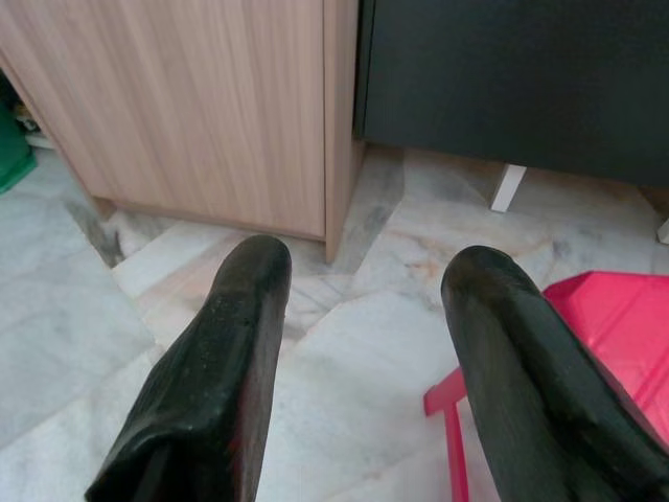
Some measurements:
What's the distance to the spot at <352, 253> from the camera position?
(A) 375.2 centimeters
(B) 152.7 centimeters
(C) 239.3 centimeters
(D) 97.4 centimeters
(D)
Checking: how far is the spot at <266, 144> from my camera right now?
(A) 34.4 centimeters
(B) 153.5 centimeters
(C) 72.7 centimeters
(C)
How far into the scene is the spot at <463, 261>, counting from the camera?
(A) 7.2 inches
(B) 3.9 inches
(B)
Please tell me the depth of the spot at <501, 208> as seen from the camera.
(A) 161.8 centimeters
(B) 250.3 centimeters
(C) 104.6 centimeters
(C)
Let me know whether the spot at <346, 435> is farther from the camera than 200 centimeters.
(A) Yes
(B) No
(B)
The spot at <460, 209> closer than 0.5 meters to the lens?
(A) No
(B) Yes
(A)
